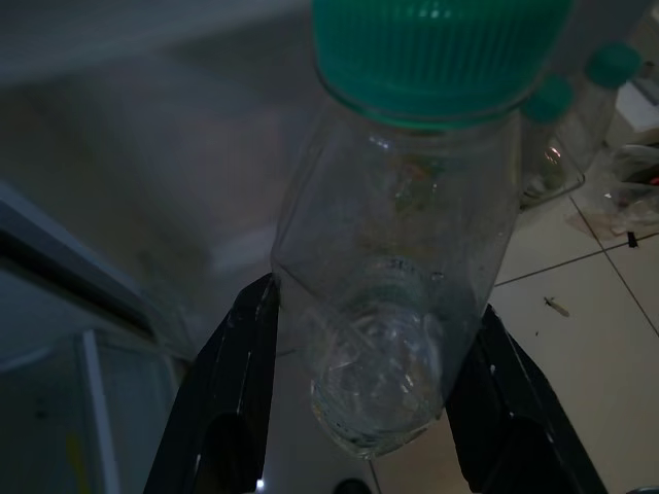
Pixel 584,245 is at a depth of 31.5 inches.
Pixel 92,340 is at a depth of 15.6 inches.
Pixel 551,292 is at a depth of 29.9 inches.
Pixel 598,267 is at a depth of 30.9 inches.
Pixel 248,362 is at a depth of 2.9 inches.
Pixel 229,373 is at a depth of 2.9 inches.
